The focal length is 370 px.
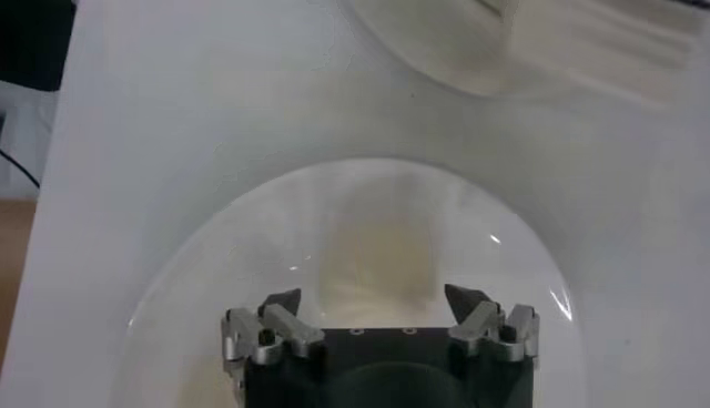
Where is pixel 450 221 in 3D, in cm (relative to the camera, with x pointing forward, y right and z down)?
(25.4, 6.5, 0.7)

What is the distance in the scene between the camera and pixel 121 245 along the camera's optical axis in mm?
227

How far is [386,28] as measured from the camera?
0.257 m

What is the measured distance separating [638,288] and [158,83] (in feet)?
1.329

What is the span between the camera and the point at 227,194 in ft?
0.787

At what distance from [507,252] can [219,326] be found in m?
0.203

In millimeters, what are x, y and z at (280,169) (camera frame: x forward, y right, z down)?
(246, -52, -28)

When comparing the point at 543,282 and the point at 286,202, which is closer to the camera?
the point at 286,202

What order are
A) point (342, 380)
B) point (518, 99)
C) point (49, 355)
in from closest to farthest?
1. point (342, 380)
2. point (49, 355)
3. point (518, 99)

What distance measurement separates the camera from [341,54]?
255 millimetres

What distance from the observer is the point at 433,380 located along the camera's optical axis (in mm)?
131

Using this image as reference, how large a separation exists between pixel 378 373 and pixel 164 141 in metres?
0.194

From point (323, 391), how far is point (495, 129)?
23.0 cm

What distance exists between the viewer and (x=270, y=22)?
0.805 ft

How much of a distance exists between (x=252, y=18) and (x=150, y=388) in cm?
24.8

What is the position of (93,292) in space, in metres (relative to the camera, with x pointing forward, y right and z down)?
(0.224, -0.163, 0.050)

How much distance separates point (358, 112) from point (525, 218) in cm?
15.3

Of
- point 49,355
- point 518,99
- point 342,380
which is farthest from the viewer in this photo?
point 518,99

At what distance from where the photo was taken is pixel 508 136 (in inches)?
11.12

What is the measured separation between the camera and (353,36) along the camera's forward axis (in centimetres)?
25.7

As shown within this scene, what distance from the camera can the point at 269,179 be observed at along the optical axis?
24.5 cm

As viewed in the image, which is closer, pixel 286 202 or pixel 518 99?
pixel 286 202

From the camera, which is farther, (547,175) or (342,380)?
(547,175)
